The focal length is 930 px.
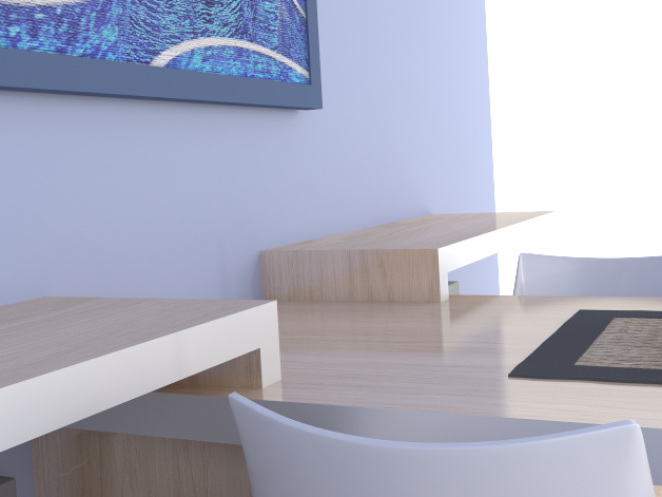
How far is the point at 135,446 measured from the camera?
1.50 metres

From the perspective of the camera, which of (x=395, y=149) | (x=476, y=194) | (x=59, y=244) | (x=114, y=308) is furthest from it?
(x=476, y=194)

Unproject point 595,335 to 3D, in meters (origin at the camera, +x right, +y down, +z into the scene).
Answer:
(0.46, 0.15, 1.65)

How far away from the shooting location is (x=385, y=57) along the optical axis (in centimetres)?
309

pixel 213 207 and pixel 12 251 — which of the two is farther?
pixel 213 207

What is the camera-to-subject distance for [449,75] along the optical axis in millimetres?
3710

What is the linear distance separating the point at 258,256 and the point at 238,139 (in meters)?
0.30

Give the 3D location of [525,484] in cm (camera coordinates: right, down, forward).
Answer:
(18, 22, 89)

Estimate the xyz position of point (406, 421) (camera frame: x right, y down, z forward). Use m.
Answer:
(0.10, 0.22, 1.23)

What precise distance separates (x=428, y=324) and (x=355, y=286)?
389mm

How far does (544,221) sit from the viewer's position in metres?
3.10

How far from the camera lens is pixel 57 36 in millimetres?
1553

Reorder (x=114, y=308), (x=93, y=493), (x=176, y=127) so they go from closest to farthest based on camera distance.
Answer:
(x=114, y=308) → (x=93, y=493) → (x=176, y=127)

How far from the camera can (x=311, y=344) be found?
5.61 feet

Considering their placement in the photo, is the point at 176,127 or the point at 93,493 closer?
the point at 93,493

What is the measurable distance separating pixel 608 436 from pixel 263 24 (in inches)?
61.3

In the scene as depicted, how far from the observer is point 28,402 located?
3.13 feet

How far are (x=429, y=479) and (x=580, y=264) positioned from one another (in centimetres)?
159

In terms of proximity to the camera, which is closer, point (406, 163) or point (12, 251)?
point (12, 251)

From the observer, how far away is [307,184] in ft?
8.38

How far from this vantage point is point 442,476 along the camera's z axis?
2.95 ft

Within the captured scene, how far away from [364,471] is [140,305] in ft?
2.06

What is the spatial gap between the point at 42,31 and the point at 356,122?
146 centimetres
